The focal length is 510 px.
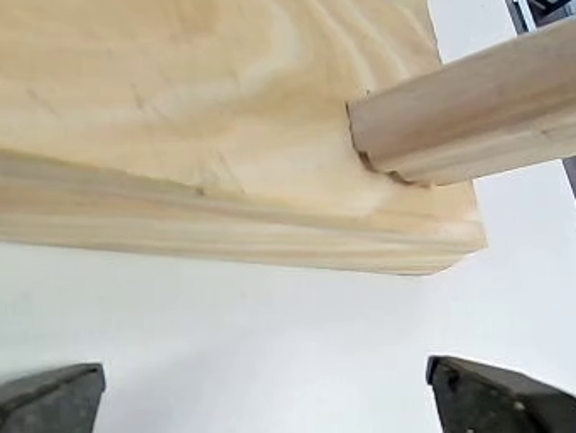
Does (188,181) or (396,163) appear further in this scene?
(396,163)

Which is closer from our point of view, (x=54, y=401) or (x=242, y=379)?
(x=54, y=401)

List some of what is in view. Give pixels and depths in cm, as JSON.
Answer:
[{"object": "board", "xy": [88, 41], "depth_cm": 8.9}]

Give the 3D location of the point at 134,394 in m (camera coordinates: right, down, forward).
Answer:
(-0.033, 0.038, 0.104)

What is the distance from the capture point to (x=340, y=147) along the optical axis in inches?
5.56

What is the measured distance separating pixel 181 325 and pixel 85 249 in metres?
0.03

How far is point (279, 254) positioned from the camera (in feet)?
0.47

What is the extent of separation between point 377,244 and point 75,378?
0.10m

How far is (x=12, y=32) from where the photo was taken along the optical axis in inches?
3.13

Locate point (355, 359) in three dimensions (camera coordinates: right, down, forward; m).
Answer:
(0.022, 0.047, 0.162)

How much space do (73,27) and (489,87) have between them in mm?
95

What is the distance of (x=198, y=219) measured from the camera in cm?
10.8

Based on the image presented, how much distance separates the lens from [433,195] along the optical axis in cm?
17.3

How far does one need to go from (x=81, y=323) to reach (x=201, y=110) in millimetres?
49

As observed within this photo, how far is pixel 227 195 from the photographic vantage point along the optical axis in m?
0.10

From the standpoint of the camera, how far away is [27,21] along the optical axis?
82 millimetres

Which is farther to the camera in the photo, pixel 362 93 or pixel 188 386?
pixel 362 93

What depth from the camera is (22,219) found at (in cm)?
9.1
